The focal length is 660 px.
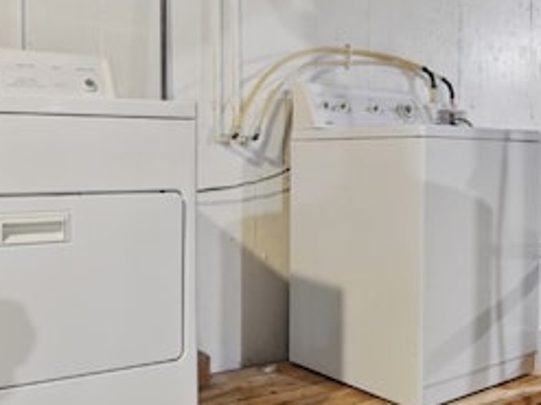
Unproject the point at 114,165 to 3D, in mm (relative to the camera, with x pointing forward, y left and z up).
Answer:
(1508, 362, 89)

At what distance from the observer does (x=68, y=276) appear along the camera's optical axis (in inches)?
57.7

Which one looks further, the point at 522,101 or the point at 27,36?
the point at 522,101

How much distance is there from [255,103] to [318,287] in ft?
2.63

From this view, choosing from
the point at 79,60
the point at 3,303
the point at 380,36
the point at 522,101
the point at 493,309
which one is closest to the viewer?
the point at 3,303

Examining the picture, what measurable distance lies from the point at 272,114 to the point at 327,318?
87 cm

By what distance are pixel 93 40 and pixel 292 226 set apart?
1049 mm

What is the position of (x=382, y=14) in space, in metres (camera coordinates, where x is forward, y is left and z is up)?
(3.10, -0.53, 0.90)

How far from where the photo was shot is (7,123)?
138 cm

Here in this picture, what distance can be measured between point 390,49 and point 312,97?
2.41 ft

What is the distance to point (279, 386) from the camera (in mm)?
2480

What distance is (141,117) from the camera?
1532mm

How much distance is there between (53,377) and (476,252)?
147cm

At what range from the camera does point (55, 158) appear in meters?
1.44

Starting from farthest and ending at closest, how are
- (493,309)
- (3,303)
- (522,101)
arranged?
1. (522,101)
2. (493,309)
3. (3,303)

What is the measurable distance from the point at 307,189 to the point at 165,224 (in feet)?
3.47

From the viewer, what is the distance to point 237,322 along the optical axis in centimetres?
270

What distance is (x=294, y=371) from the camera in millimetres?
2654

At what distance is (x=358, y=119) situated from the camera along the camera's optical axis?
107 inches

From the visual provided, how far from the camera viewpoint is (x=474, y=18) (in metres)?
3.48

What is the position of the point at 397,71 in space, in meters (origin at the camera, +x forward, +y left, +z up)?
(3.16, -0.61, 0.64)

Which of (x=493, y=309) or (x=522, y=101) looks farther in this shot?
(x=522, y=101)

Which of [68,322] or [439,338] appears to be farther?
[439,338]
